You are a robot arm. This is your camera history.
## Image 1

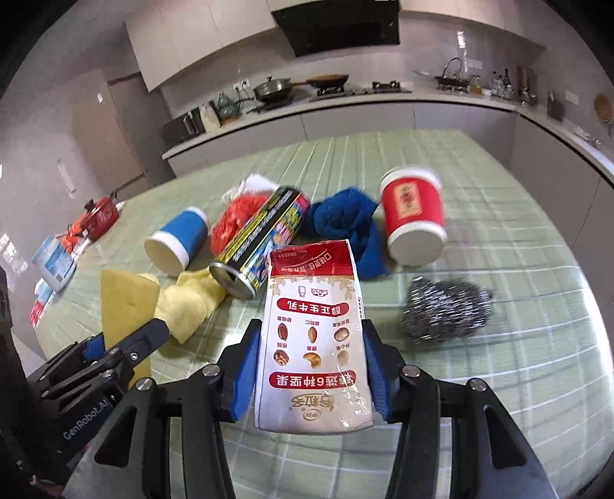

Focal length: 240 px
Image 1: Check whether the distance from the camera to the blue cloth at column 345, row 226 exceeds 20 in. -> No
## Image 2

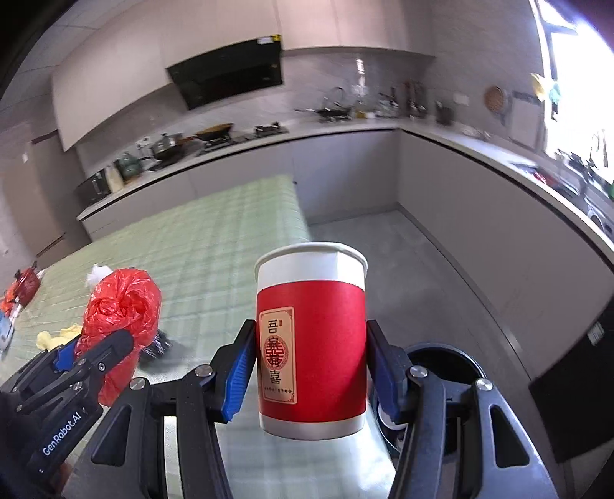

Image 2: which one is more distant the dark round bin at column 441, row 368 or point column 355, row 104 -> Point column 355, row 104
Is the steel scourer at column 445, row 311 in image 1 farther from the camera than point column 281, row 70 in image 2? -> No
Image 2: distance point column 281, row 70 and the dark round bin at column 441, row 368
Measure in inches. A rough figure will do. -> 83 in
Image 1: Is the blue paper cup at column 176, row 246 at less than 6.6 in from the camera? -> No
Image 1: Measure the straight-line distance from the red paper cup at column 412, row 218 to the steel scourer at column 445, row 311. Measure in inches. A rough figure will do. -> 3 in
